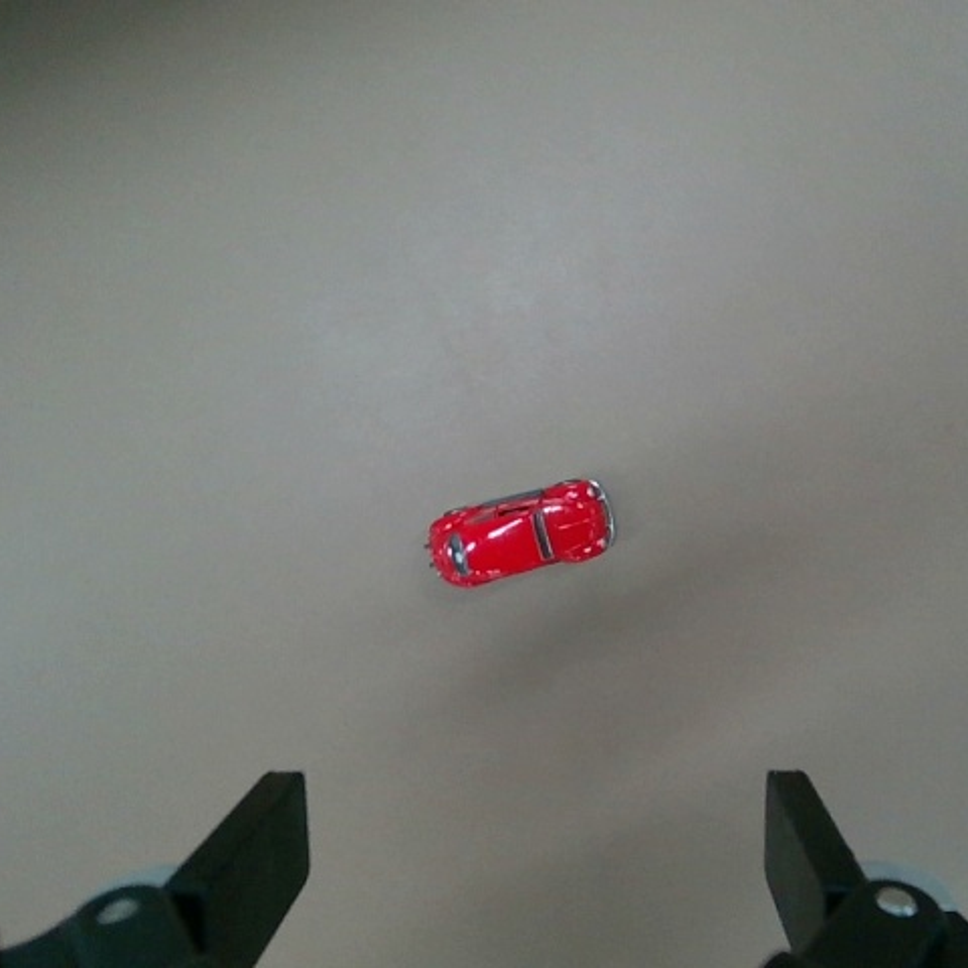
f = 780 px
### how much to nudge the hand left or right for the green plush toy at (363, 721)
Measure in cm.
I don't see a green plush toy.

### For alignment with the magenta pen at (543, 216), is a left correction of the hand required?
I can't see the magenta pen here.

